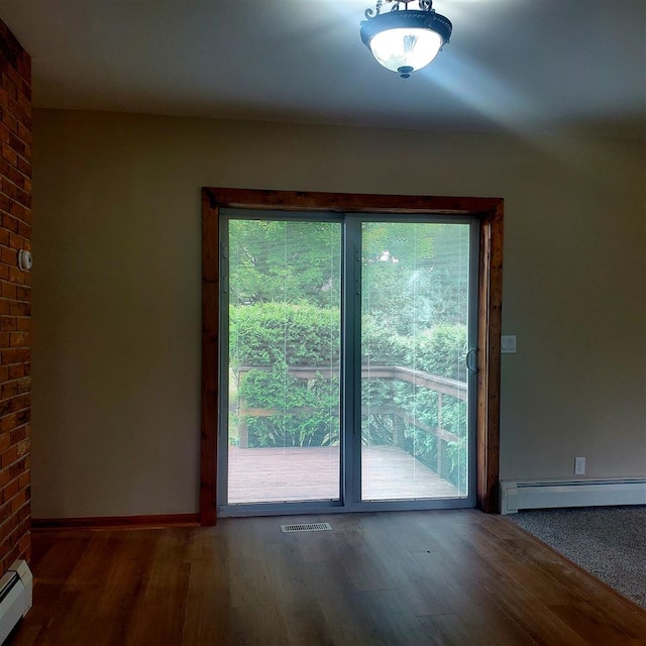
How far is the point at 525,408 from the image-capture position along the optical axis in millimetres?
3639

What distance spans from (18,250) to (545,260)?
3.12m

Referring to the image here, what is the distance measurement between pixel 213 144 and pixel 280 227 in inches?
25.5

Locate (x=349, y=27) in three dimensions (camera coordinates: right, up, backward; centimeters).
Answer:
(11, 125, -228)

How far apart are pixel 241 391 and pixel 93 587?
1.36 m

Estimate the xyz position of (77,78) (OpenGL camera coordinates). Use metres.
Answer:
(-1.26, 1.26, -2.78)

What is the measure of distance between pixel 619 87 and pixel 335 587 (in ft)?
9.70

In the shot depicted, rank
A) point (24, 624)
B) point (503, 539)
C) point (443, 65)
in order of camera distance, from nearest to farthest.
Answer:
point (24, 624), point (443, 65), point (503, 539)

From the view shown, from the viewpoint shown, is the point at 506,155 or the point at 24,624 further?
the point at 506,155

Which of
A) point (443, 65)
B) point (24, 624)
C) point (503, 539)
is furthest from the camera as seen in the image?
point (503, 539)

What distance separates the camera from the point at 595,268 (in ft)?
12.1

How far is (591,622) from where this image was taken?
89.1 inches

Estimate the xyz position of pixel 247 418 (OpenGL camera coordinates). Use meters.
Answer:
(-0.48, -0.61, -3.48)

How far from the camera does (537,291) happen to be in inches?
143

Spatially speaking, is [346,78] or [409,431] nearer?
[346,78]

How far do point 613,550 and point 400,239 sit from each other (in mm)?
2211

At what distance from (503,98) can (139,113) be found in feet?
6.98

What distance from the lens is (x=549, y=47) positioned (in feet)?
8.09

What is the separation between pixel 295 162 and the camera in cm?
342

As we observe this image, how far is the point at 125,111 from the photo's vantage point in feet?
10.6

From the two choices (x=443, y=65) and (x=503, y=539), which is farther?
(x=503, y=539)

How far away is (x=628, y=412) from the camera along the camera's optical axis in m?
3.73

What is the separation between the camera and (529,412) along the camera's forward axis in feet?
11.9
